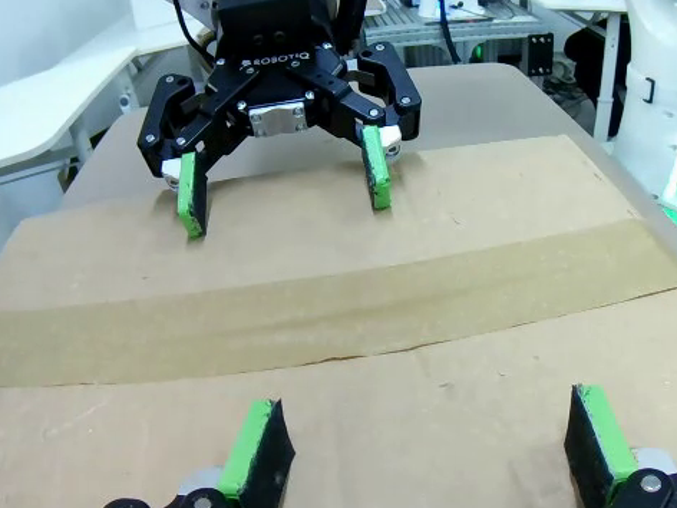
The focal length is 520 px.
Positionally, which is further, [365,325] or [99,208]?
[99,208]

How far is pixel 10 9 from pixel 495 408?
2325mm

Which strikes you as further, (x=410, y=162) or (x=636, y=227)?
(x=410, y=162)

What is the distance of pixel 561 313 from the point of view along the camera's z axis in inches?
6.89

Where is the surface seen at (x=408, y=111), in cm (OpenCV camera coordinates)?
(3.5, -7.4, 25.9)

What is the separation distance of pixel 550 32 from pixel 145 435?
65.21 inches

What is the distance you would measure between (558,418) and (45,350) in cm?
19.6

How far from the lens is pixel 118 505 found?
0.091 meters

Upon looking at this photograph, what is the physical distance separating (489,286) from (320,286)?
0.227 ft

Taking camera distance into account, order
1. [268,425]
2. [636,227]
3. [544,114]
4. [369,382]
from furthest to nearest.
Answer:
[544,114], [636,227], [369,382], [268,425]

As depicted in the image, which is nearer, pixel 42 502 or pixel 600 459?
pixel 600 459

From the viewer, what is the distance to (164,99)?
268 mm

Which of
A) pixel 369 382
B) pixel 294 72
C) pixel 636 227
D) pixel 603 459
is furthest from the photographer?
pixel 294 72

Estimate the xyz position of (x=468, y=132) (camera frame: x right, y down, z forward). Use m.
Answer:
(0.136, -0.129, 0.528)

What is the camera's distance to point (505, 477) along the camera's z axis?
0.128 meters

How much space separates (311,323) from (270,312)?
0.019 m

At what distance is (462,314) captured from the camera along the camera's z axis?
18.3 cm

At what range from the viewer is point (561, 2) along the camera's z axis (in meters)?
1.455

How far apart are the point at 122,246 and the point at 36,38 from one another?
2.217 meters

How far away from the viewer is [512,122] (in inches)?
21.40

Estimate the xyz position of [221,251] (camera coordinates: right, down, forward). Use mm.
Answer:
(-56, -1, 243)

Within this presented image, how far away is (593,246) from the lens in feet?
0.688

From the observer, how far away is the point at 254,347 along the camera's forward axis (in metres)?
0.192
